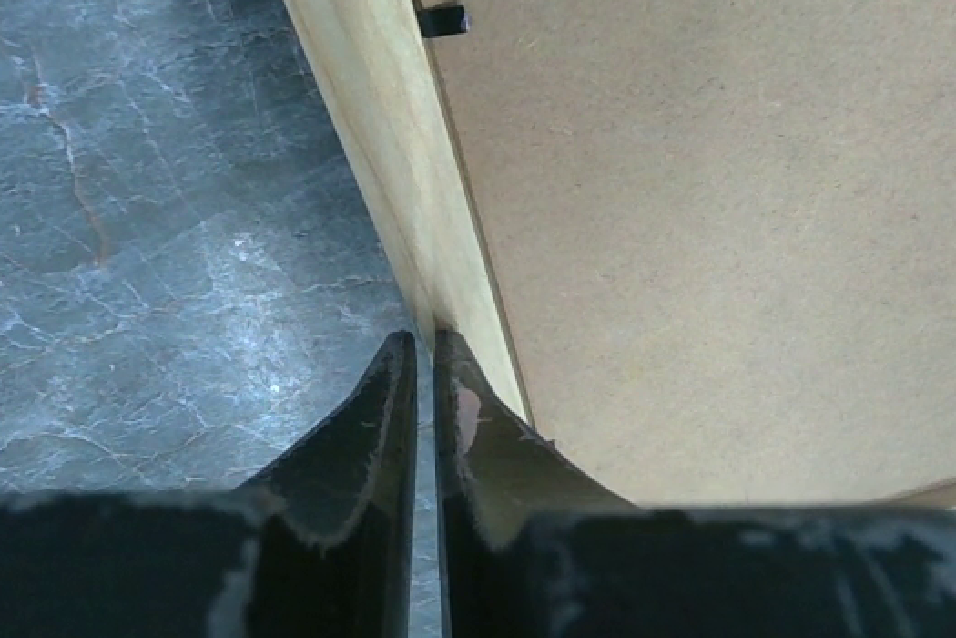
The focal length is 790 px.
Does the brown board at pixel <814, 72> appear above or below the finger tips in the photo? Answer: Above.
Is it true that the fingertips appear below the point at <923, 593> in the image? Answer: No.
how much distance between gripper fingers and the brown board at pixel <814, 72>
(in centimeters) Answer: 8.4 centimeters.
